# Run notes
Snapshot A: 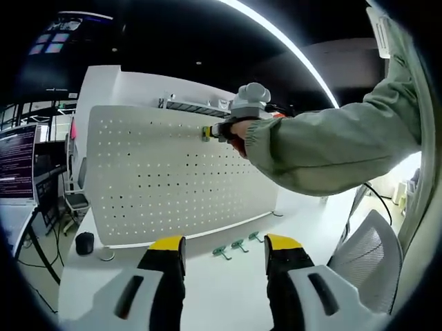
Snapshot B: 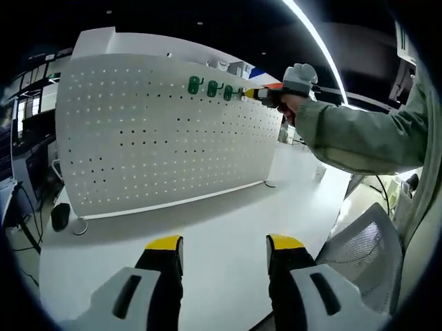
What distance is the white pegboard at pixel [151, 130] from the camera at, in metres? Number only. 0.278
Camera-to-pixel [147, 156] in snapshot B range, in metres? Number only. 0.292
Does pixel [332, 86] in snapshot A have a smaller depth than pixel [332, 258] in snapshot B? No.
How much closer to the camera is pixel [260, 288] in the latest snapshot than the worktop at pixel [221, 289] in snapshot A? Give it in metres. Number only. 0.034
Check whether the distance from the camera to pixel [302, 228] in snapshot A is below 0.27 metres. No.
